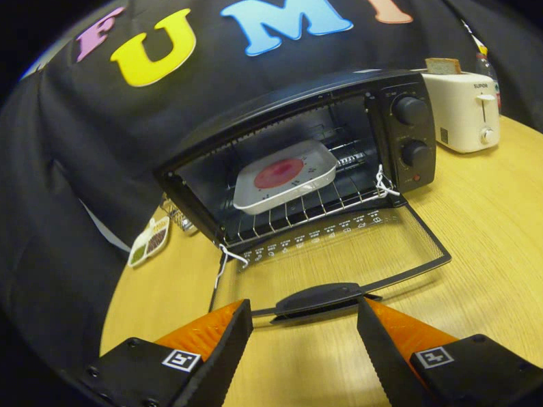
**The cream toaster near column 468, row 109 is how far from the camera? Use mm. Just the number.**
194

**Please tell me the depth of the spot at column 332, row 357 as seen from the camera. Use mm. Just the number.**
149

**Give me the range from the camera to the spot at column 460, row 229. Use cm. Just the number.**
17.6

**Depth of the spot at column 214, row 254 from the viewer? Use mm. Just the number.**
368

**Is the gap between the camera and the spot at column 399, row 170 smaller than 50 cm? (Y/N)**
Y

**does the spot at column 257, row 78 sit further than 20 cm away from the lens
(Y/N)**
Y

